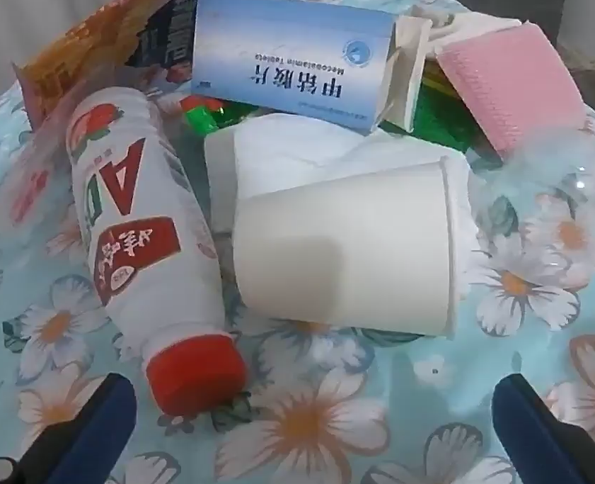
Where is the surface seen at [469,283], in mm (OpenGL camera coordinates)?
(82, -19, -197)

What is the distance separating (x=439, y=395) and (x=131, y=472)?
13.2 cm

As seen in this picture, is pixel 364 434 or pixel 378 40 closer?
pixel 364 434

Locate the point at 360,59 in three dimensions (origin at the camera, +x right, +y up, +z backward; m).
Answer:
(0.034, 0.101, -0.224)

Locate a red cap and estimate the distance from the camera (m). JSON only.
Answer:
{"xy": [198, 375], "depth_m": 0.152}

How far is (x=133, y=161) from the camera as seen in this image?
0.199m

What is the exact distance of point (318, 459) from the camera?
150 mm

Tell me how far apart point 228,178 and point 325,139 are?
0.189 feet

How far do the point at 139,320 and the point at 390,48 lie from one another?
185 millimetres

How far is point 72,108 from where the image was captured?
0.778 feet

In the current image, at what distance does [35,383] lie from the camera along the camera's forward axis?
0.628 feet

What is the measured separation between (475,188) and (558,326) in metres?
0.094

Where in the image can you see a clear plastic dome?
[556,180]

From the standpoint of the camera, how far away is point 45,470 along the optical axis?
2.52 inches

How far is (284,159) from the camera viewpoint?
0.736 ft

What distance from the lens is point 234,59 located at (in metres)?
0.252

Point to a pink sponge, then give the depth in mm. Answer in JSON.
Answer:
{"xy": [509, 96], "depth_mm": 229}

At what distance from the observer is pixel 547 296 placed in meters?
0.185

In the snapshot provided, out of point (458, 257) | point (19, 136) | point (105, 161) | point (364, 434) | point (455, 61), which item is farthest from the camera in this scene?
point (19, 136)

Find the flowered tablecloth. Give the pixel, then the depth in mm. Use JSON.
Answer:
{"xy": [310, 434], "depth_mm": 157}

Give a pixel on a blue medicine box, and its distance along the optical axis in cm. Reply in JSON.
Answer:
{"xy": [295, 62], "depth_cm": 23.9}

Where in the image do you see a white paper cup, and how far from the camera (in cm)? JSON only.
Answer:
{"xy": [350, 250], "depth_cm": 14.6}

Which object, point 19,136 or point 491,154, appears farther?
point 19,136
